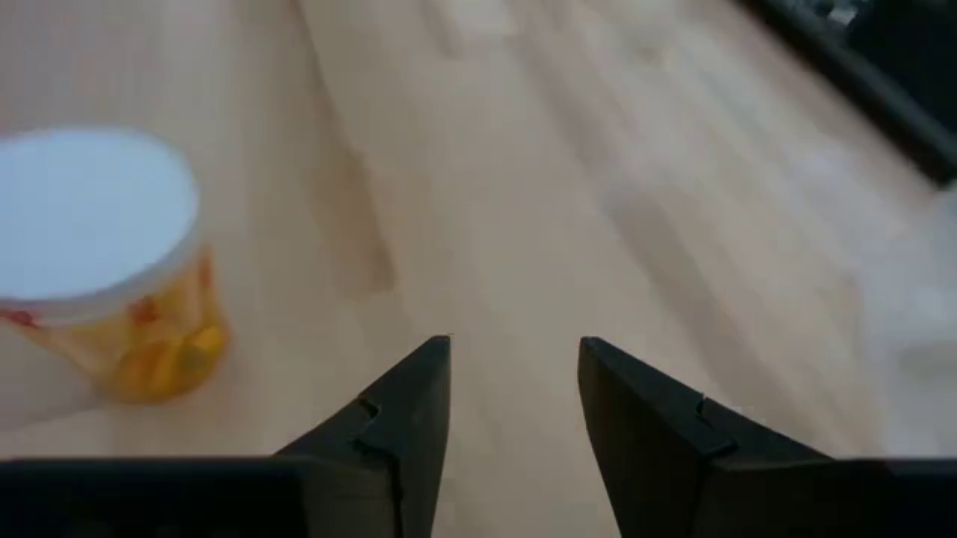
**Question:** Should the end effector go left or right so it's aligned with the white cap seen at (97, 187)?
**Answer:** left

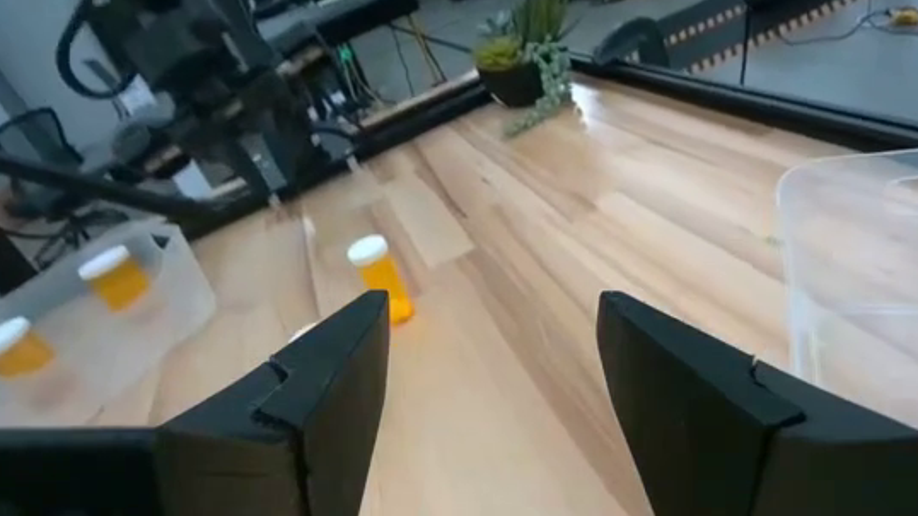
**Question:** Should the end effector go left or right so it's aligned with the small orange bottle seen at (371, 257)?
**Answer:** left

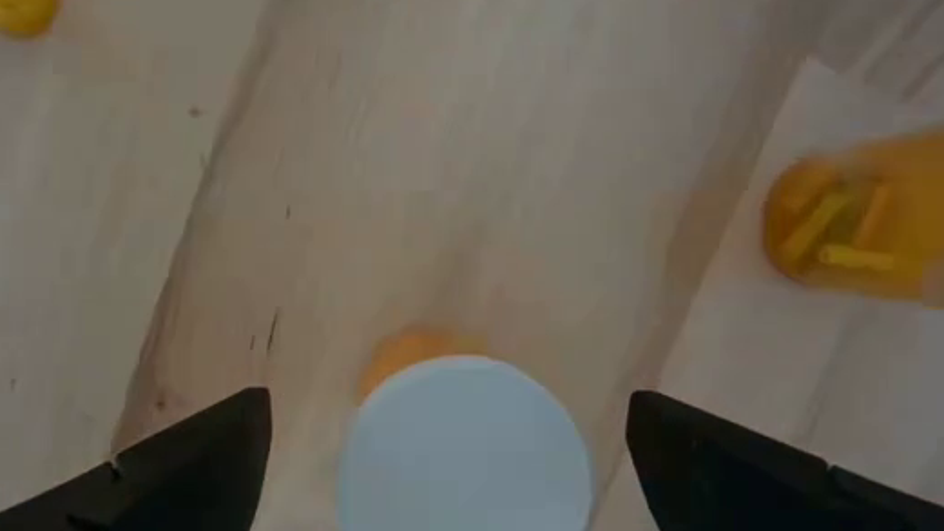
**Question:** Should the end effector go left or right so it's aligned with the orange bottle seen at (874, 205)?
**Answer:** right

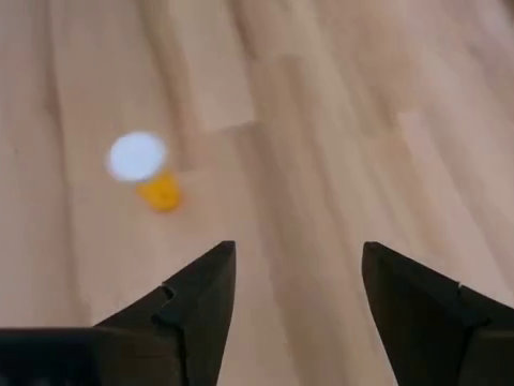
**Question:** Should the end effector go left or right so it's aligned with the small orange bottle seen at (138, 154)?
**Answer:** left

